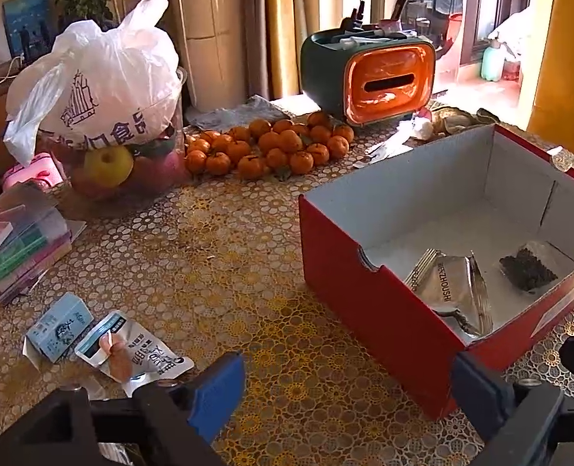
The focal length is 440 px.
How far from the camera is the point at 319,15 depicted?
152.9 centimetres

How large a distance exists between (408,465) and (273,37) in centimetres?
152.5

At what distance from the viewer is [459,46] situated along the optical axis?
1967 mm

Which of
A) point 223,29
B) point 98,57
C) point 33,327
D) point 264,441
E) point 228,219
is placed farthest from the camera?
point 223,29

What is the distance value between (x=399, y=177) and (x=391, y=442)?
26.5 cm

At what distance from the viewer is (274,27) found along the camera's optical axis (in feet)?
4.89

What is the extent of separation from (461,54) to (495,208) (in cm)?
201.6

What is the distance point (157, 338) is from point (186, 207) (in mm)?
214

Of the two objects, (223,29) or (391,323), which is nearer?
(391,323)

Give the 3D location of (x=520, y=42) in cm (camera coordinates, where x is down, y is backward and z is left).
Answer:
(-120.2, -223.9, -138.4)

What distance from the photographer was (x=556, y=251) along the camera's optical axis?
0.45 m

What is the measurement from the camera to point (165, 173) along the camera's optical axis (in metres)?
0.59

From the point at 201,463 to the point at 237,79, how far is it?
5.959 ft

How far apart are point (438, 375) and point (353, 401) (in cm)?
8.7

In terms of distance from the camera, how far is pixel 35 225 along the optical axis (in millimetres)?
503

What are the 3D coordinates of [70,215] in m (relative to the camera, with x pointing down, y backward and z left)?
(-0.029, -0.596, 0.323)

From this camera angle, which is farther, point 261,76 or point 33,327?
point 261,76

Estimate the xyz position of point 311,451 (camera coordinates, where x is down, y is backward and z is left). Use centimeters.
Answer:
(17.1, -31.5, -1.6)

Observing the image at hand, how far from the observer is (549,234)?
45.8cm

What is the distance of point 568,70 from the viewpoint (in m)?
0.69

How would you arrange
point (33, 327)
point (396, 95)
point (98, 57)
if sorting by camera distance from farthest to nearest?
point (396, 95) > point (98, 57) > point (33, 327)

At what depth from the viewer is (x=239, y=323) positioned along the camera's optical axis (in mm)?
422

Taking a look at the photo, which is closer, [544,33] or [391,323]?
[391,323]
